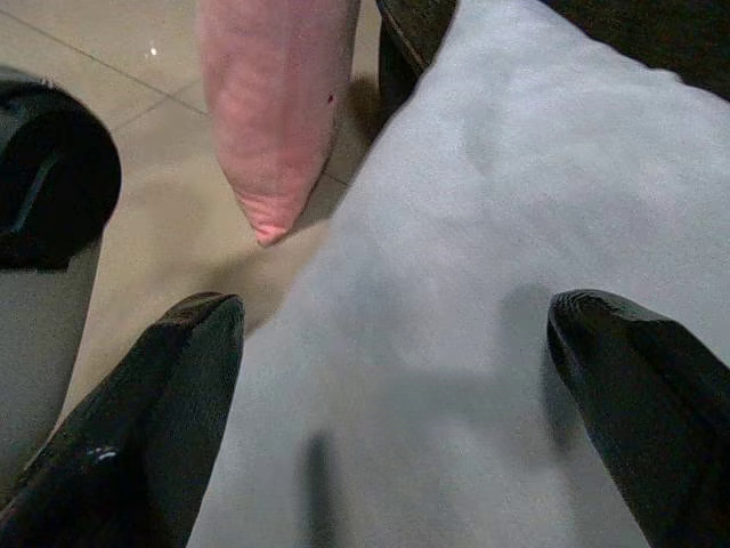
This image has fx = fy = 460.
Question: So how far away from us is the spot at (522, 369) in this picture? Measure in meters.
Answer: 0.113 meters

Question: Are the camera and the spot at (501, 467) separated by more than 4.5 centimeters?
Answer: Yes

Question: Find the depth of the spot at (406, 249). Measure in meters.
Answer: 0.150 meters

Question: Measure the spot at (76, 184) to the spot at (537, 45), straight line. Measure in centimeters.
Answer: 24.8 centimeters

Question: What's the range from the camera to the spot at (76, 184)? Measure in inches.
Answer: 10.2 inches

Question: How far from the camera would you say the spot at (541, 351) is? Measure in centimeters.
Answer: 11.3 centimeters

